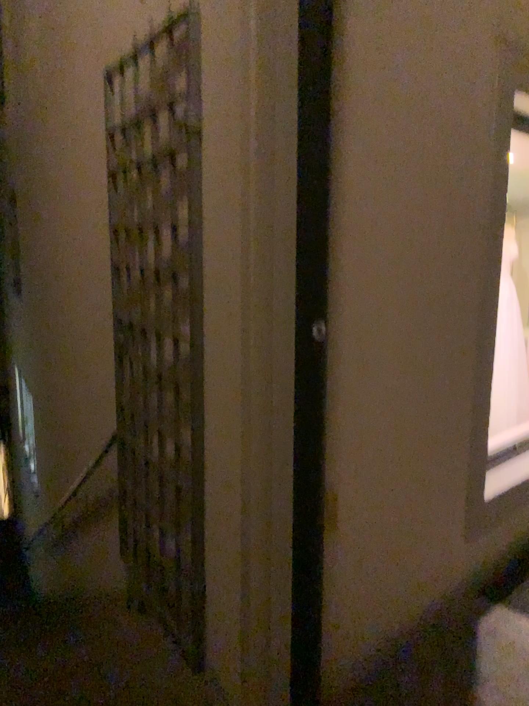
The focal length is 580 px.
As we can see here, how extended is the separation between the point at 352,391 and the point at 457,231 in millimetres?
790

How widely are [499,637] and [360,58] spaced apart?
2.04 m

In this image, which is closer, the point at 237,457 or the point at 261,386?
the point at 261,386

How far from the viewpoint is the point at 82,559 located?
3.90 m

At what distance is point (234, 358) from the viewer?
5.35 feet

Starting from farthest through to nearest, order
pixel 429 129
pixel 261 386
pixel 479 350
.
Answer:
pixel 479 350, pixel 429 129, pixel 261 386

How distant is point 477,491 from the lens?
8.50 feet

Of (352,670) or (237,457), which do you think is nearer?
(237,457)

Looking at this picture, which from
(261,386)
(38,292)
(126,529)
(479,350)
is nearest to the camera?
(261,386)

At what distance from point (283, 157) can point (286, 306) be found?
37cm

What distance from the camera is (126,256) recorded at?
2.53 metres

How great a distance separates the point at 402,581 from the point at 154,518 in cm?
101

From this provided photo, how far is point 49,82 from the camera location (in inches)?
163

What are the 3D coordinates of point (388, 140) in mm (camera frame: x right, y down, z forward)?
(384, -627, 1793)

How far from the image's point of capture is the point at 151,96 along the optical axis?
2055mm

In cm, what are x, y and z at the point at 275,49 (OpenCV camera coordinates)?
(3, -71, 140)

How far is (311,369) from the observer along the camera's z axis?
5.01 ft

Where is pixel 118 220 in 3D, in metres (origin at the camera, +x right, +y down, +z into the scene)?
(-0.62, -0.53, 2.51)

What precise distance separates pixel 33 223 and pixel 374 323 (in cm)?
337

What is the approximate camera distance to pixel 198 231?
68.3 inches

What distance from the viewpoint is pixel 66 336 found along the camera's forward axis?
176 inches

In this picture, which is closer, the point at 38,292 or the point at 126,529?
the point at 126,529

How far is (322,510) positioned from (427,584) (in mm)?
1003
